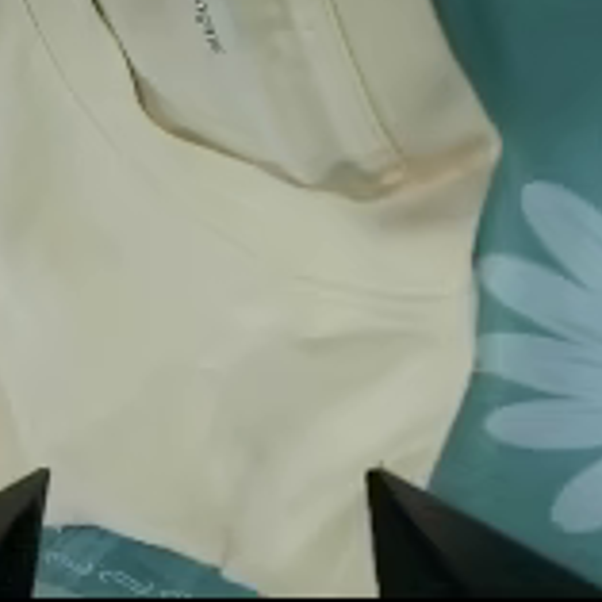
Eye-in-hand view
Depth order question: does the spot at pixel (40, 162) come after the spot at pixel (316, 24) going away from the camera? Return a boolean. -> true
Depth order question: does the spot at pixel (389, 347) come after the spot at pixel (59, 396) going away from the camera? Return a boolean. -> false
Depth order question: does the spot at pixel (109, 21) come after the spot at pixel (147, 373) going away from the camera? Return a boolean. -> false
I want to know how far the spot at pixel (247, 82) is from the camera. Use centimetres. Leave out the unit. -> 21.5
